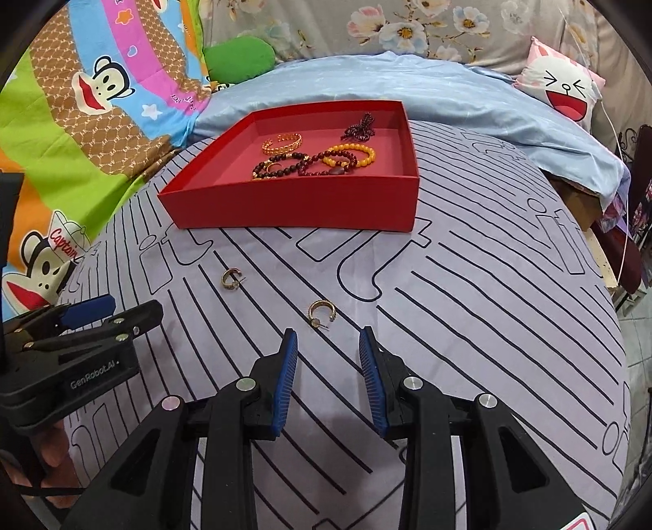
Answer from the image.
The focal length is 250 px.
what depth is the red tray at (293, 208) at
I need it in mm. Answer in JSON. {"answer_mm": 194}
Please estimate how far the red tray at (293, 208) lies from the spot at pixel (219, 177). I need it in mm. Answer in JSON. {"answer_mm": 176}
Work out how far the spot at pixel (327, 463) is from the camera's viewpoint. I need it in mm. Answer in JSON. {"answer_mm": 104}
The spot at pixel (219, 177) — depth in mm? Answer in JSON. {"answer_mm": 298}
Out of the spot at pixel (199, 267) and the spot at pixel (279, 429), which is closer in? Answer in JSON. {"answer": "spot at pixel (279, 429)"}
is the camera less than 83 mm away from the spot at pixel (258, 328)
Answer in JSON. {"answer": false}
